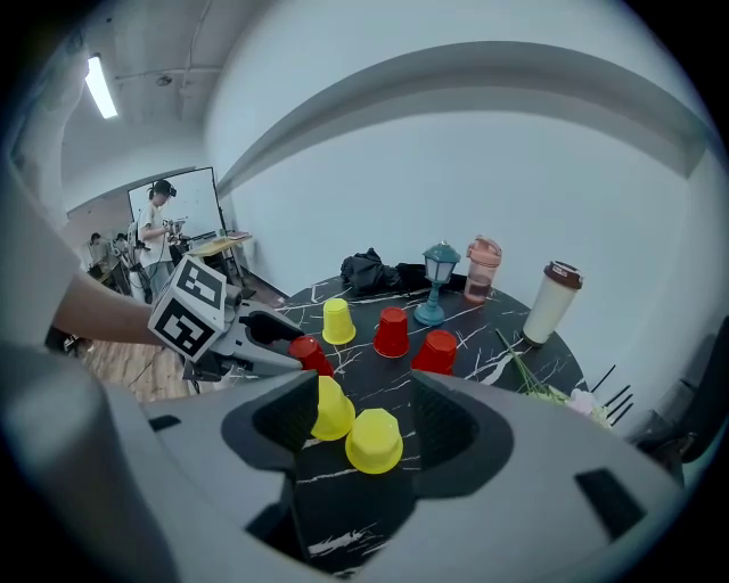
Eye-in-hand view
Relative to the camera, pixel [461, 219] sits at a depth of 54.5 cm.
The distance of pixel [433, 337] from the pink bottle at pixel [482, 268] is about 30.6 cm.
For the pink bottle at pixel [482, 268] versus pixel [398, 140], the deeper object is pixel [398, 140].
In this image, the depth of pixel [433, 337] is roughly 25.4 cm.
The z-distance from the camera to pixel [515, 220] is 43.2 cm.
